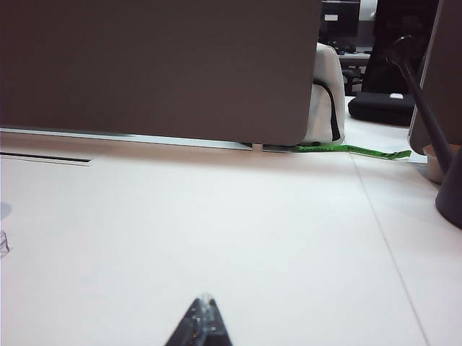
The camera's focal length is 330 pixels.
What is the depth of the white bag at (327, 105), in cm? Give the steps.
Actual size: about 19.4 cm
Opposite edges: (322, 144), (336, 54)
Size in pixels = sqrt((336 - 322)^2 + (144 - 54)^2) = 91 px
Depth = focal length * actual size / size in pixels = 330 * 19.4 / 91 = 70.4 cm
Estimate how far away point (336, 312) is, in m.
0.314
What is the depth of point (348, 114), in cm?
106.1
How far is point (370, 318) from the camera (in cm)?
30.8
